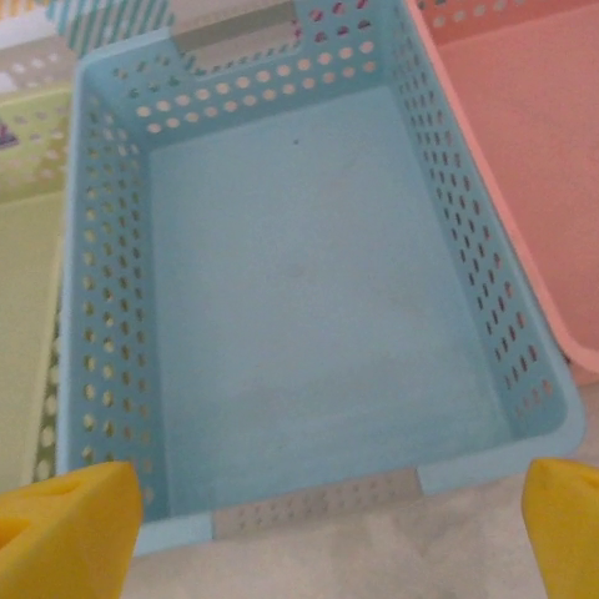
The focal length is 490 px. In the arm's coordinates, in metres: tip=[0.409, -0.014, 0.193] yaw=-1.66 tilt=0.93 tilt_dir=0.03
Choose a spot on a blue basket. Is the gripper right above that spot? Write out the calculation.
Blue basket: pixel (303, 499)
Spot straight below the gripper: (384, 523)
Offset right in the image: about -0.025 m
Offset up in the image: about 0.006 m
Image right, in the arm's axes = (cos(yaw), sin(yaw)) = (cos(-1.66), sin(-1.66)) = (-0.089, -0.996)
Image up, in the arm's axes = (-sin(yaw), cos(yaw)) = (0.996, -0.089)
Move = offset right * image right + offset up * image up = -0.025 * (-0.089, -0.996) + 0.006 * (0.996, -0.089) = (0.008, 0.024) m
New position = tip + move = (0.409, -0.014) + (0.008, 0.024) = (0.417, 0.010) m
Length of the move = sqrt(0.008^2 + 0.024^2) = 0.025 m
Lined up (within 0.02 m)? 0.025 >= 0.02, so no
